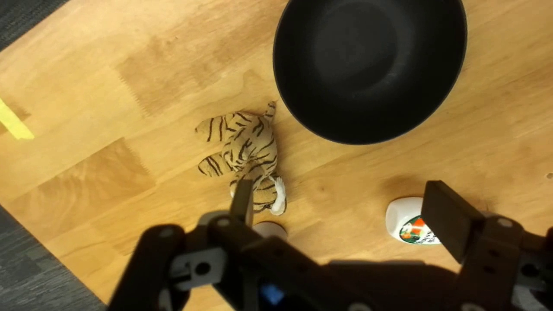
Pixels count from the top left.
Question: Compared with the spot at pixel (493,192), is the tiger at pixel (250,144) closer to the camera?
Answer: Yes.

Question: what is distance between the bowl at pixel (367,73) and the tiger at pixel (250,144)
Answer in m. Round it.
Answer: 0.16

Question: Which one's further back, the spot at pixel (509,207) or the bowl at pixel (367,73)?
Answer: spot at pixel (509,207)

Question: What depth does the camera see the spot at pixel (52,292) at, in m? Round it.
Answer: 1.87

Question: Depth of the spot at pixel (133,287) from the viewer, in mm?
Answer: 83

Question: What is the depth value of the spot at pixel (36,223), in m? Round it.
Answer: 0.48

